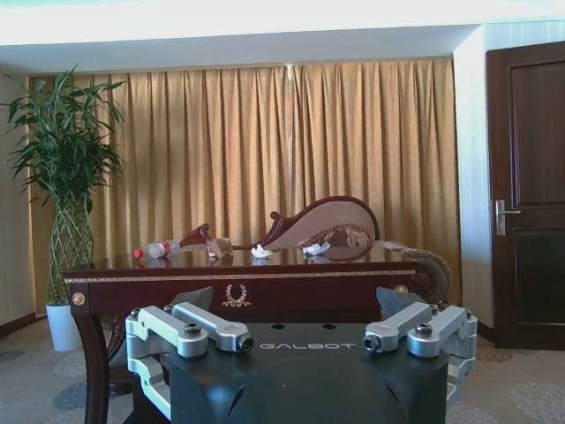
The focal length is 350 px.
Operator: Work out how far the bottle at pixel (160, 250) is from point (130, 170).
Robot: 2.25 m
Operator: Can you tell me whether the bottle at pixel (160, 250) or point (130, 170) is closer to the camera?
Robot: the bottle at pixel (160, 250)
Operator: Let me know the depth of point (268, 213).
Robot: 3.29 m
Operator: I need to know which is nearer the camera, point (387, 162) or point (473, 64).
Robot: point (473, 64)
Operator: Based on this photo, what's the distance between point (19, 198) and point (268, 213)?
Robot: 2.33 m
